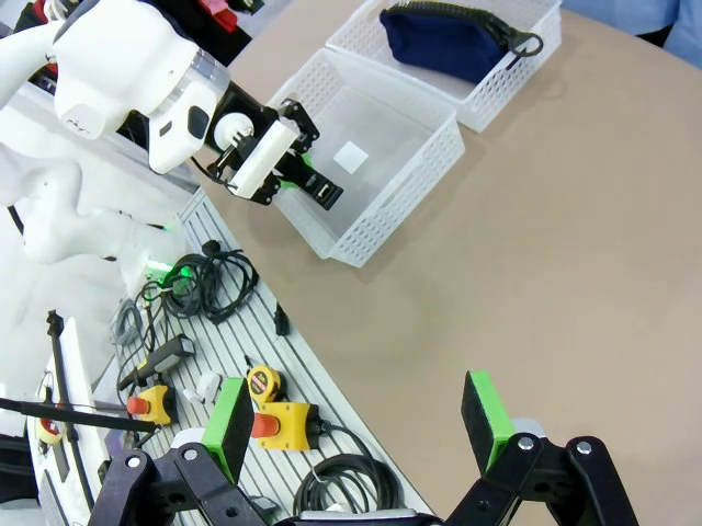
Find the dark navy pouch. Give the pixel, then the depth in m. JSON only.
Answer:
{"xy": [443, 39], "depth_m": 0.443}

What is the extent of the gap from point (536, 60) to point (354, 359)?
42.9 centimetres

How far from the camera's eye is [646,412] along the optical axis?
0.270 meters

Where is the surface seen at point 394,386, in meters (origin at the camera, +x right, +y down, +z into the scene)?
(0.046, 0.123, 0.411)

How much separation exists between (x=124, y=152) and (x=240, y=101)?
1.833 metres

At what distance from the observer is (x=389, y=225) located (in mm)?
455

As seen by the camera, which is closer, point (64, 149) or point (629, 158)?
point (629, 158)

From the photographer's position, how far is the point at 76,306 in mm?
1756

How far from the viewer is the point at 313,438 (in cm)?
57.5

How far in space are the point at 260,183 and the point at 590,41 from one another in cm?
46.0

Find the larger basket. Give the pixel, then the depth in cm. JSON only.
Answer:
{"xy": [377, 227], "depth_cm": 43.8}

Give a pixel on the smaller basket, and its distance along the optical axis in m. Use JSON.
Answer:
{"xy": [514, 84], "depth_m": 0.420}

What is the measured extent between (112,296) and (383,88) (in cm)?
200.0

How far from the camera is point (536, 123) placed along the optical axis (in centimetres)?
41.0

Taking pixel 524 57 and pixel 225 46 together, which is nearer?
pixel 524 57

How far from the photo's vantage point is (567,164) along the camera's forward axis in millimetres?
378

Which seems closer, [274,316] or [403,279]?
[403,279]

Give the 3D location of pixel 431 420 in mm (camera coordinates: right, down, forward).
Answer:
(81, 151, 378)

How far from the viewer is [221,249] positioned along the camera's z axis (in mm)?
848

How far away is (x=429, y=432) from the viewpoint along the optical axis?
37.5 cm
